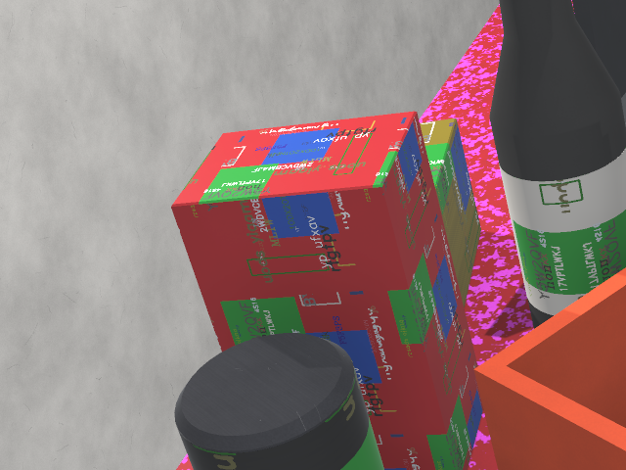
<question>Depth estimate for the box at <342, 269>, please. A rough figure will do.</question>
<answer>About 55 centimeters.</answer>
<question>Point <11, 170>: how much farther than point <349, 402>? A rough figure will do.</question>
<answer>About 39 centimeters.</answer>
<question>Find the real distance, not the image one, between point <370, 85> and the box at <342, 269>. A rough figure will do.</question>
<answer>About 89 centimeters.</answer>
<question>So is point <580, 302> further from the camera than 90 centimeters, would you say? Write 1 for yes and 0 for no.</question>
<answer>0</answer>
<question>Which of these is closer to the viewer: point <552, 402> or point <205, 343>?</question>
<answer>Point <552, 402>.</answer>
<question>I'm trying to figure out if point <370, 85> or point <541, 467> is closer to the camera. Which?</question>
<answer>Point <541, 467>.</answer>
